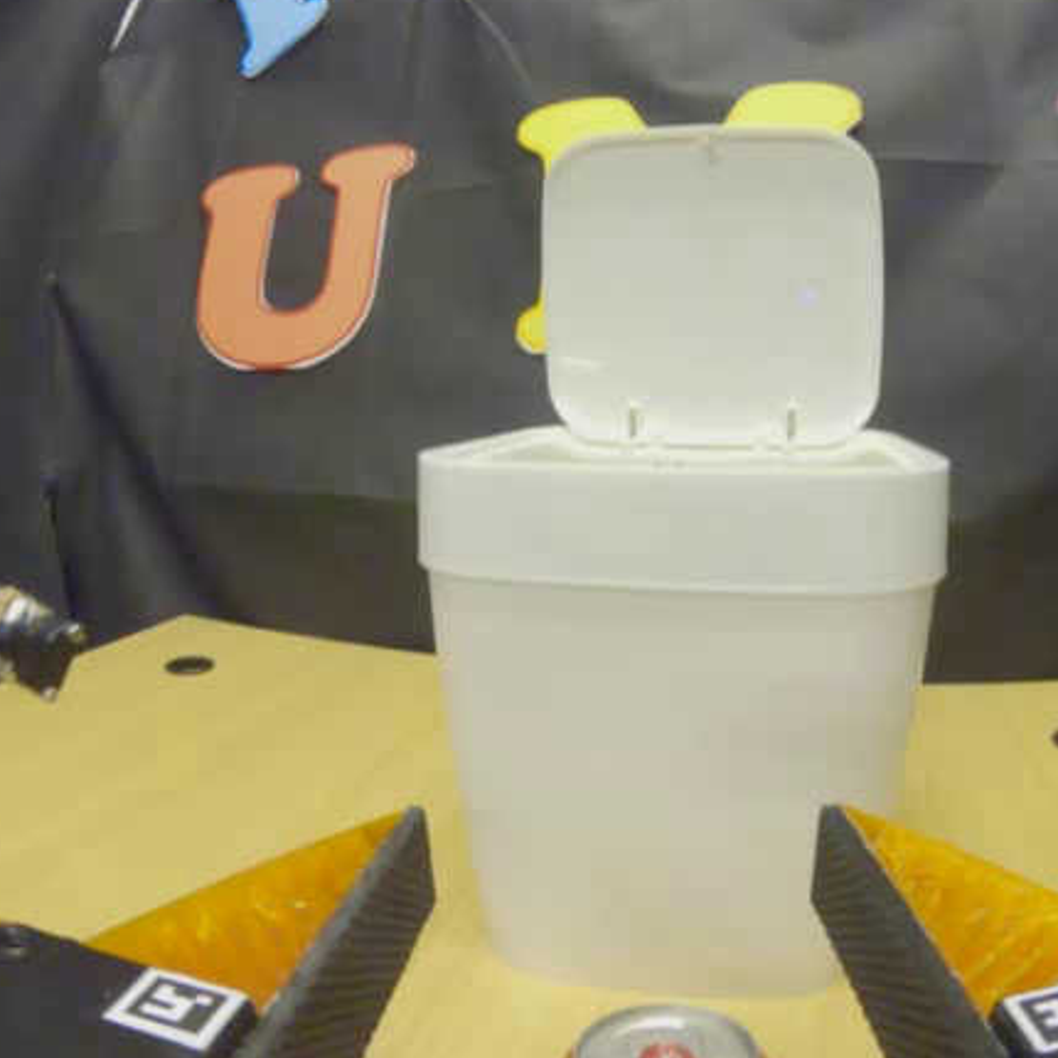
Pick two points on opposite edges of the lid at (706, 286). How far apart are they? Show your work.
True size ≈ 18.8 cm
Endpoints: (544, 286), (882, 286)
Apparent size = 882 - 544 = 338 px
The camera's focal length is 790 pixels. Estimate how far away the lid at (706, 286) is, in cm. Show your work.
Depth = focal length × true size / apparent size = 790 × 18.8 / 338 = 43.9 cm
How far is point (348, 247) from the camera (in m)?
0.81
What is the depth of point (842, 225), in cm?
39.8
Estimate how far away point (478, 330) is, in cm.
78.4
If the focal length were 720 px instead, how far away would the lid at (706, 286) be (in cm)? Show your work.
Depth = focal length × true size / apparent size = 720 × 18.8 / 338 = 40.0 cm
